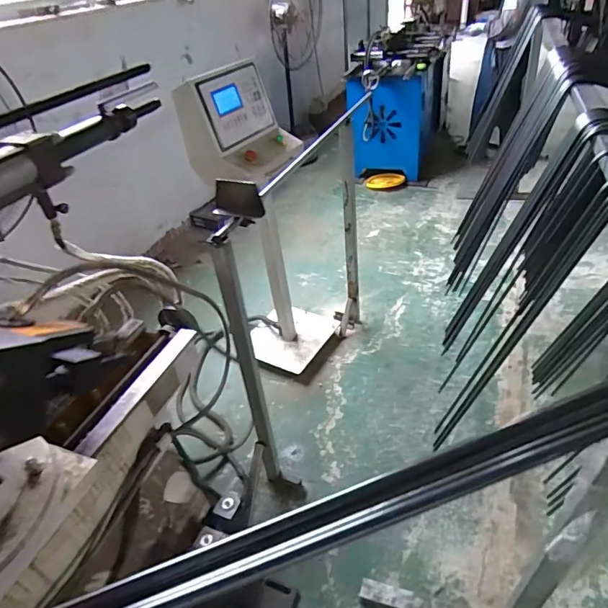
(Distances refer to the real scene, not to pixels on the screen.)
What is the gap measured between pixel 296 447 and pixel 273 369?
451 mm

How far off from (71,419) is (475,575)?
1252 mm

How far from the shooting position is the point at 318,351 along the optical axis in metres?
2.158

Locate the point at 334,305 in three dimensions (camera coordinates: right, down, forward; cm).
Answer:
(16.1, 0.6, 241.9)

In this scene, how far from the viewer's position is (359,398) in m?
1.968

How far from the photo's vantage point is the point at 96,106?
118.1 centimetres

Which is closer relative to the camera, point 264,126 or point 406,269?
point 264,126

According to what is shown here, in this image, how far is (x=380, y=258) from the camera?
2875mm

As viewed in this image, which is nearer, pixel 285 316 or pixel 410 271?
pixel 285 316

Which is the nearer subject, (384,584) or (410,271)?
(384,584)

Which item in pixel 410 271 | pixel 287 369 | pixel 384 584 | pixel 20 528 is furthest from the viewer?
pixel 410 271

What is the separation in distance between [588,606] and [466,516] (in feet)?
1.261

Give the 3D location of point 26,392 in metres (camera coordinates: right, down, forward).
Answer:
(-0.393, 0.126, 0.650)

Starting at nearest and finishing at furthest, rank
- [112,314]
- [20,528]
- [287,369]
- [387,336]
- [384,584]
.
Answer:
[20,528]
[384,584]
[112,314]
[287,369]
[387,336]

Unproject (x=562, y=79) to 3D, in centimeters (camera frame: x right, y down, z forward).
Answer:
(80.8, -70.0, 143.3)

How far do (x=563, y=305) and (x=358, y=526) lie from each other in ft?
7.650

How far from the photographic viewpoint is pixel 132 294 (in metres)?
1.707

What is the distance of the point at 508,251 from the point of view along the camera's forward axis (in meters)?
1.294

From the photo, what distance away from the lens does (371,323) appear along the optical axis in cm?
233.9

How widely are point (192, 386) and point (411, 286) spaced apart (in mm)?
1306

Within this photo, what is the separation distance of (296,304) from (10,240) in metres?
1.309

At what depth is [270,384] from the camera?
2.072 m

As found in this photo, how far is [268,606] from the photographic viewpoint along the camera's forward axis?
4.399 ft
